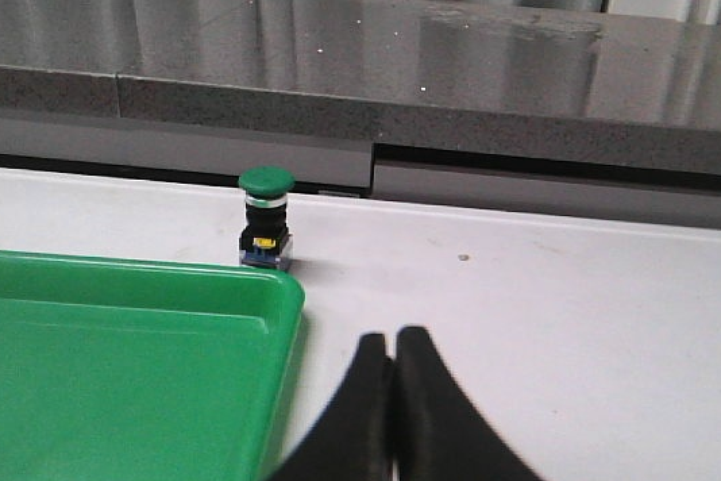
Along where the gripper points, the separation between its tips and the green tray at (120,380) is 22.9 cm.
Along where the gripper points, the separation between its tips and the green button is 34.6 cm.
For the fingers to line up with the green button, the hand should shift 8.8 cm left.
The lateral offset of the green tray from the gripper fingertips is 15.8 cm left.
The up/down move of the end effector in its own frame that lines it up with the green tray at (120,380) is 16.2 cm down.
